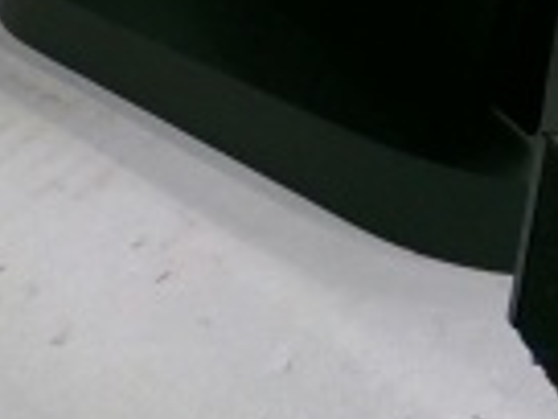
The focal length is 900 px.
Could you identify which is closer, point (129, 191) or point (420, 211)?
point (420, 211)

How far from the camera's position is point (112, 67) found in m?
0.287

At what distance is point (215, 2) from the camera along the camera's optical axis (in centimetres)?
34.3

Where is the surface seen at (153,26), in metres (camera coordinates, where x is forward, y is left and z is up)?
(0.329, 0.047, 0.067)

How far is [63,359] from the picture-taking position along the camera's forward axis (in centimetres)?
21.1

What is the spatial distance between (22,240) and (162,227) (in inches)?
1.54

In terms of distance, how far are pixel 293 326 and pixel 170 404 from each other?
3.8cm

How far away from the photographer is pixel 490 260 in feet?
0.773

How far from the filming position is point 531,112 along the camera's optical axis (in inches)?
10.50

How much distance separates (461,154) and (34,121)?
133 millimetres

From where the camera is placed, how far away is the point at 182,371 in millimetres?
210

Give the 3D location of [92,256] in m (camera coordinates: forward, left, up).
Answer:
(0.238, 0.051, -0.013)

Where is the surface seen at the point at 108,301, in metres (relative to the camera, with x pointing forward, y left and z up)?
(0.226, 0.044, -0.024)

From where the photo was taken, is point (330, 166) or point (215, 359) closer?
point (215, 359)

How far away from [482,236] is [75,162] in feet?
0.394

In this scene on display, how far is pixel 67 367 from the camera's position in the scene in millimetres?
209

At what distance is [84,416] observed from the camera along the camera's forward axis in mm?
199

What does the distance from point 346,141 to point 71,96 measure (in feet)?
0.356

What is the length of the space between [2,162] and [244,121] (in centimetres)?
7.7

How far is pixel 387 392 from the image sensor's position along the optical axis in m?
0.208
